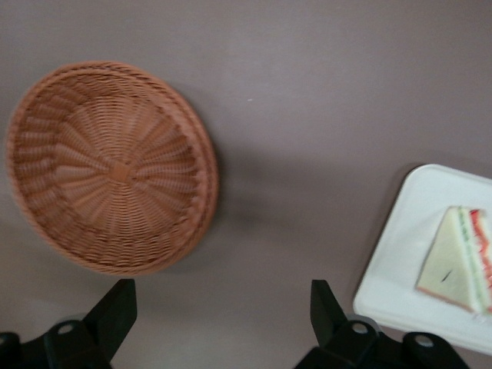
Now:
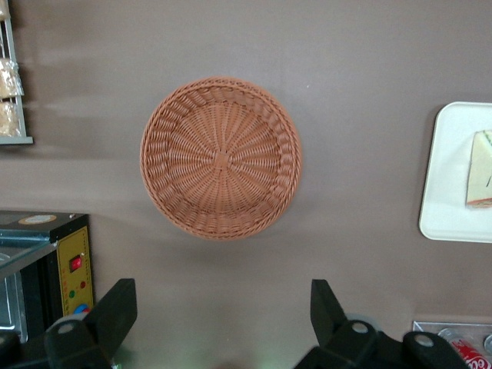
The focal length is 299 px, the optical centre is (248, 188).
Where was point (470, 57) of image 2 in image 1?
[468, 110]
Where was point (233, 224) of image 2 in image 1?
[122, 255]
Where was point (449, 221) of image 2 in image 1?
[391, 302]
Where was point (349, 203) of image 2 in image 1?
[276, 256]
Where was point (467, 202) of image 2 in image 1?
[417, 287]
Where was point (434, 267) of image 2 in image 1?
hidden
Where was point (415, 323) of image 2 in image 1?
out of view
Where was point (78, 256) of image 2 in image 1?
out of view
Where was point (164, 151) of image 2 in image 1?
[47, 143]
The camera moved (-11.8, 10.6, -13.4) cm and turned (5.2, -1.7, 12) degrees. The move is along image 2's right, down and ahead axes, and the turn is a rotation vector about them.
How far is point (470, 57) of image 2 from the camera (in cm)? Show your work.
In image 1: (468, 110)
Lens distortion: small
Without the rotation = (468, 110) rotated by (-5.2, 1.7, -12) degrees = (458, 93)
Shift in y = 93 - 57 = 36 px
Pixels from centre = 93 - 188 = -95 px
Depth = (focal length * move down - pixels from centre * move ahead) / shift = (299 * 10.6 - (-95) * (-13.4)) / 36 = (3169.4 - 1273) / 36 = 1896.4 / 36 = 52.7 cm
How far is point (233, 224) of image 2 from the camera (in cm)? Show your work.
In image 1: (122, 255)
Lens distortion: small
Without the rotation = (122, 255) rotated by (-5.2, 1.7, -12) degrees = (149, 308)
Shift in x = 149 - 233 = -84 px
Pixels from centre = 149 - 248 = -99 px
Depth = (focal length * move right - pixels from centre * move ahead) / shift = (299 * (-11.8) - (-99) * (-13.4)) / (-84) = (-3528.2 - 1326.6) / (-84) = -4854.8 / (-84) = 57.8 cm
